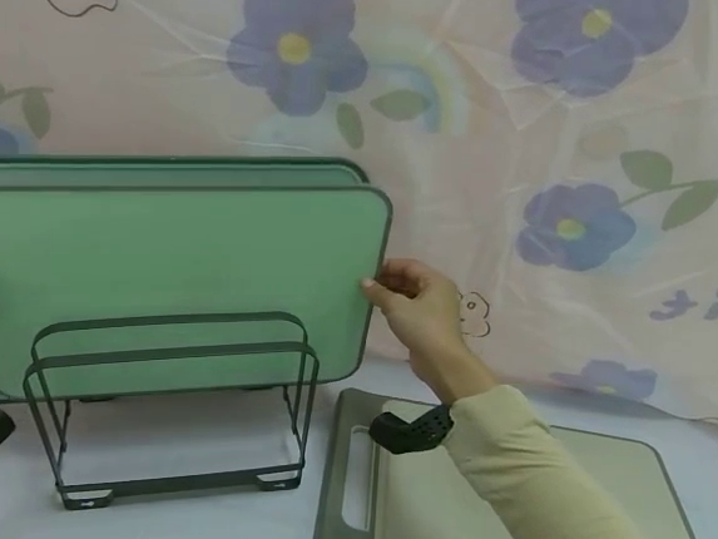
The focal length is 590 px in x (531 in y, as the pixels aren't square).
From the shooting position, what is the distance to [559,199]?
54.9 cm

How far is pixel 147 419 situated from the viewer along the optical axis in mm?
635

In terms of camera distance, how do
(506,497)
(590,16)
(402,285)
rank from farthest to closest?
(402,285)
(590,16)
(506,497)

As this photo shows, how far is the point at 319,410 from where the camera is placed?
0.687 m

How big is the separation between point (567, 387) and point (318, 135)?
1.533ft

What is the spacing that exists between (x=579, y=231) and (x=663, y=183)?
0.078 meters

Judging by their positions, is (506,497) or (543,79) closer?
(506,497)

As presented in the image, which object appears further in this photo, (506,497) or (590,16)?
(590,16)

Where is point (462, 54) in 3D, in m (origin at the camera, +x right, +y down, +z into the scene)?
(0.079, -0.185, 0.472)

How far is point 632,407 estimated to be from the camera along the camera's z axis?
2.518ft

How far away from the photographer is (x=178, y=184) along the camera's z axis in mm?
485

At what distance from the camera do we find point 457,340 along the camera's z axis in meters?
0.458

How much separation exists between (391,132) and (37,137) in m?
0.365

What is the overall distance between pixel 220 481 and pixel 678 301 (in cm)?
50.0

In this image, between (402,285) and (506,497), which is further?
(402,285)

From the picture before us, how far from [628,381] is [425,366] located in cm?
37.7

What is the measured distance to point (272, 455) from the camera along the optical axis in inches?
24.24

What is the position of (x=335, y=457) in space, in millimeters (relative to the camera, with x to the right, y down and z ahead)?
(-25, 219, 611)

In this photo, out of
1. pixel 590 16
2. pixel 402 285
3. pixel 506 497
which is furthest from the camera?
pixel 402 285

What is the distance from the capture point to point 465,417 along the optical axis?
41.0 cm

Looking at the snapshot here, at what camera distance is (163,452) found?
601 millimetres

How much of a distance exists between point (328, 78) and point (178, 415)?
430 mm

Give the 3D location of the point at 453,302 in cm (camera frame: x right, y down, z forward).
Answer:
(7.6, 3.1, 49.1)
